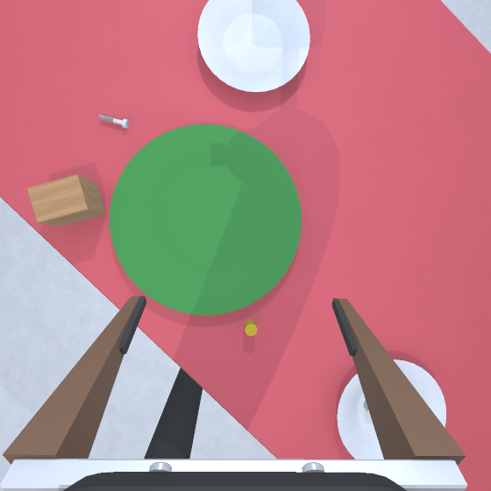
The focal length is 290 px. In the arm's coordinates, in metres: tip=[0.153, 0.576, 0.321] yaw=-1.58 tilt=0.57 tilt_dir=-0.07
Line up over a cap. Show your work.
Cap: at (250, 327)
Where the gripper would land: (232, 264)
Gap right in the picture ≈ 0.024 m
Gap up in the picture ≈ -0.080 m
Picture right, in the arm's axes = (cos(yaw), sin(yaw)) = (cos(-1.58), sin(-1.58)) = (-0.009, -1.000)
Picture up, in the arm's axes = (-sin(yaw), cos(yaw)) = (1.000, -0.009)
Move = gap right * picture right + gap up * picture up = 0.024 * (-0.009, -1.000) + (-0.080) * (1.000, -0.009) = (-0.080, -0.023) m
Target = tip + move = (0.153, 0.576) + (-0.080, -0.023) = (0.073, 0.553) m
Length of the move = sqrt((-0.080)^2 + (-0.023)^2) = 0.083 m
Lined up before the move (within 0.02 m)? 0.083 >= 0.02, so no
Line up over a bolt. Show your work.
Bolt: at (117, 121)
Where the gripper would land: (232, 264)
Gap right in the picture ≈ -0.155 m
Gap up in the picture ≈ 0.187 m
Picture right, in the arm's axes = (cos(yaw), sin(yaw)) = (cos(-1.58), sin(-1.58)) = (-0.009, -1.000)
Picture up, in the arm's axes = (-sin(yaw), cos(yaw)) = (1.000, -0.009)
Move = gap right * picture right + gap up * picture up = -0.155 * (-0.009, -1.000) + 0.187 * (1.000, -0.009) = (0.188, 0.153) m
Target = tip + move = (0.153, 0.576) + (0.188, 0.153) = (0.341, 0.729) m
Length of the move = sqrt(0.188^2 + 0.153^2) = 0.242 m
Lined up before the move (within 0.02 m)? 0.242 >= 0.02, so no
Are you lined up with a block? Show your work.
Block: at (66, 201)
Where the gripper would land: (232, 264)
Gap right in the picture ≈ -0.194 m
Gap up in the picture ≈ 0.074 m
Picture right, in the arm's axes = (cos(yaw), sin(yaw)) = (cos(-1.58), sin(-1.58)) = (-0.009, -1.000)
Picture up, in the arm's axes = (-sin(yaw), cos(yaw)) = (1.000, -0.009)
Move = gap right * picture right + gap up * picture up = -0.194 * (-0.009, -1.000) + 0.074 * (1.000, -0.009) = (0.076, 0.193) m
Target = tip + move = (0.153, 0.576) + (0.076, 0.193) = (0.229, 0.769) m
Length of the move = sqrt(0.076^2 + 0.193^2) = 0.207 m
Lined up (within 0.02 m)? 0.207 >= 0.02, so no
